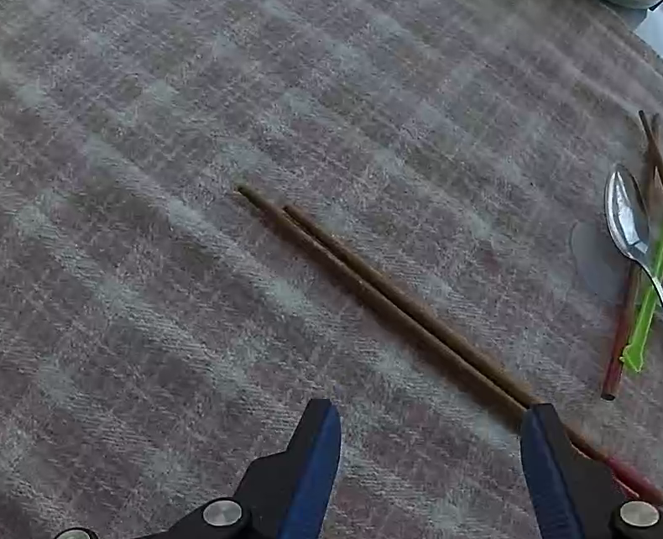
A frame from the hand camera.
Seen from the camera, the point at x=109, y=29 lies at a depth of 0.218 m.
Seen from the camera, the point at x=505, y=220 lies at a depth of 0.231 m.
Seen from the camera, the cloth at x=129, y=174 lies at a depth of 0.194 m.
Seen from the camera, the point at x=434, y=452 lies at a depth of 0.185 m.
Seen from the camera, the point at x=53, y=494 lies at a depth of 0.148 m.
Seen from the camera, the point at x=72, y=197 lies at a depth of 0.187 m.
